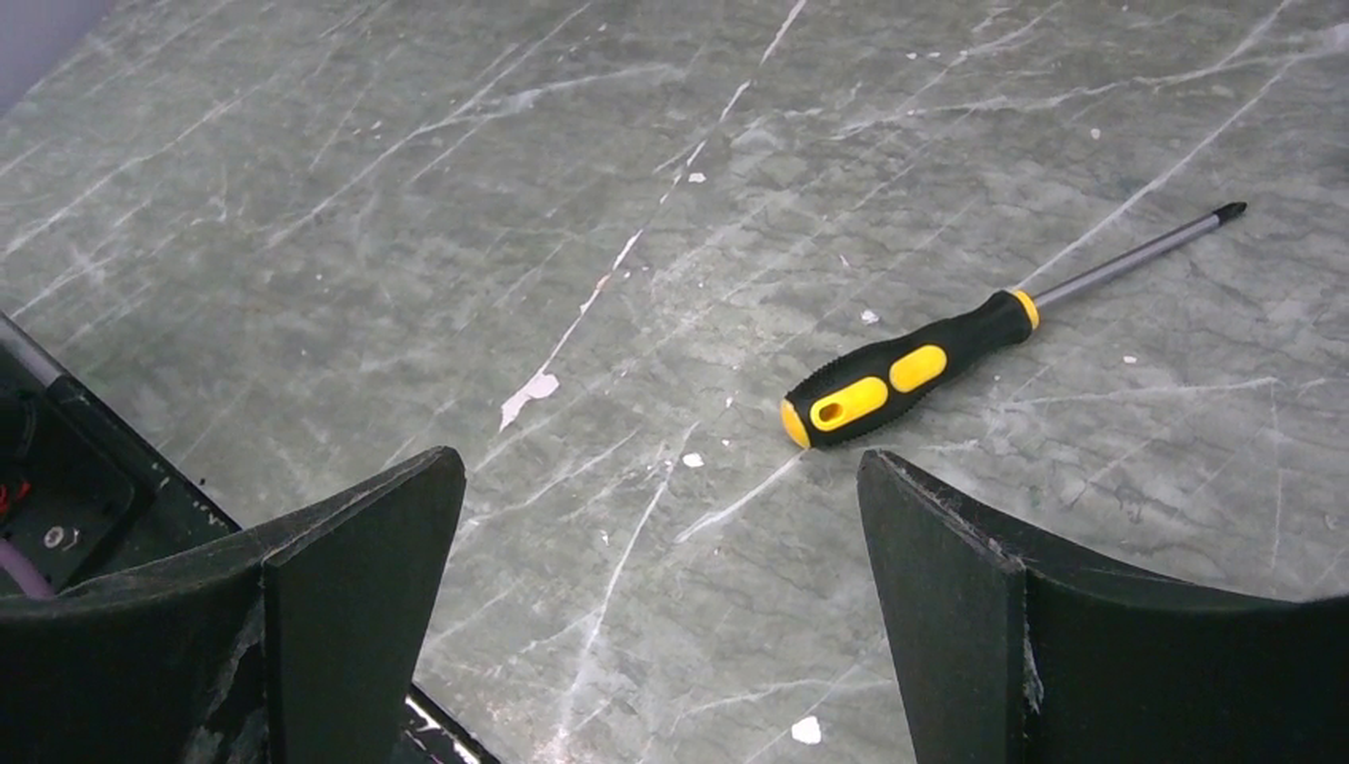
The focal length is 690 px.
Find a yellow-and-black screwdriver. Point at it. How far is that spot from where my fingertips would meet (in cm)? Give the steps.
Where the fingertips would meet: at (660, 466), depth ≈ 14.9 cm
Yellow-and-black screwdriver: at (869, 385), depth ≈ 24.8 cm
Forward = object depth - fingertip depth = 24.8 - 14.9 = 9.9 cm
Right of the fingertips ≈ 7.1 cm
Down from the fingertips ≈ -1.6 cm
Distance = √(forward² + right² + down²) = √(9.9² + 7.1² + (-1.6)²) = 12.3 cm
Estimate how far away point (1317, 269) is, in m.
0.257
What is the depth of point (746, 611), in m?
0.255
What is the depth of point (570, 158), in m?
0.360
